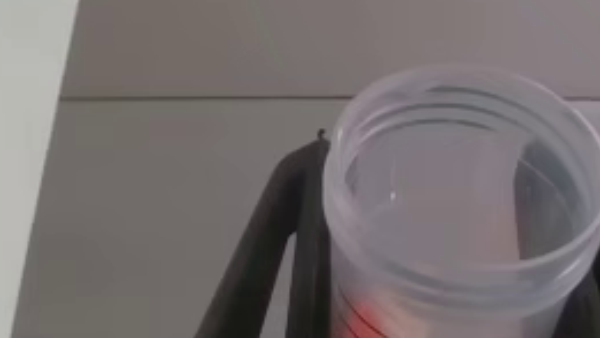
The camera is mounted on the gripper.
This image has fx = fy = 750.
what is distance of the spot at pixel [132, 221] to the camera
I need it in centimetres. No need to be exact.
115 cm
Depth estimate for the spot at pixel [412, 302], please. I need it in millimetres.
89 mm
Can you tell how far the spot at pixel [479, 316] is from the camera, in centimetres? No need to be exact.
9 cm
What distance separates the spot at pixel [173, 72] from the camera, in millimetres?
1208 mm
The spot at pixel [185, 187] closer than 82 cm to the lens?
no
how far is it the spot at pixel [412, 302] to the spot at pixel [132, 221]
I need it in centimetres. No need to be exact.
109 cm
